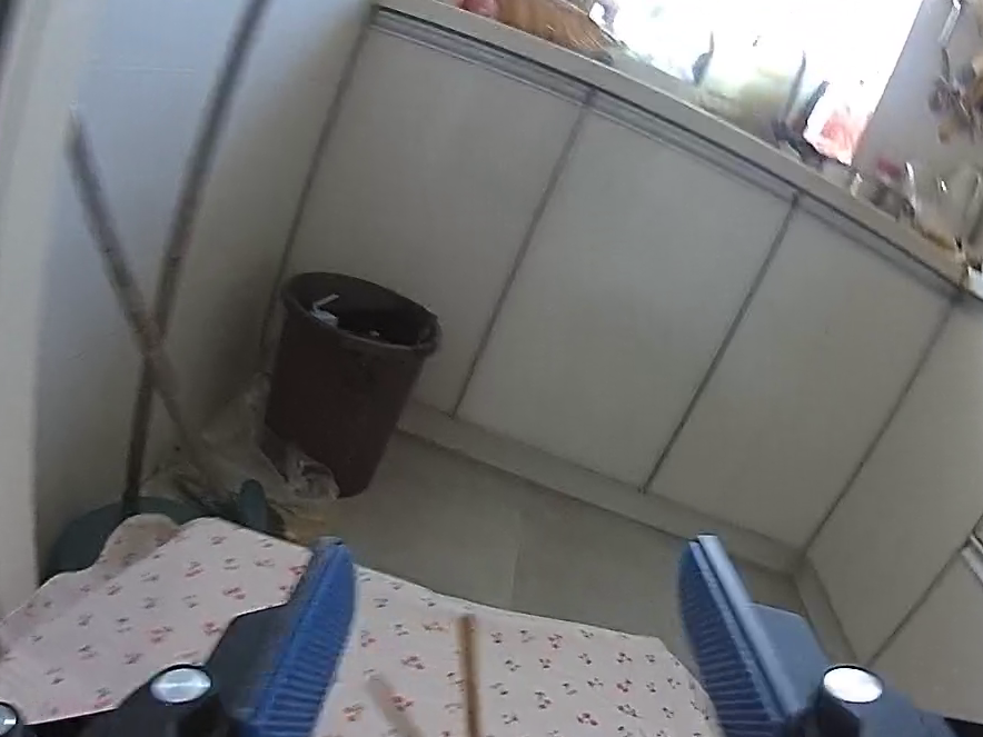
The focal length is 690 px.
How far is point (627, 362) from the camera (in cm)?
124.4
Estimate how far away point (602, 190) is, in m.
1.13
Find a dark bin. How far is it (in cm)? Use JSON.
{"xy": [351, 352], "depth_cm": 95.2}
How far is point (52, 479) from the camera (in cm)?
62.0
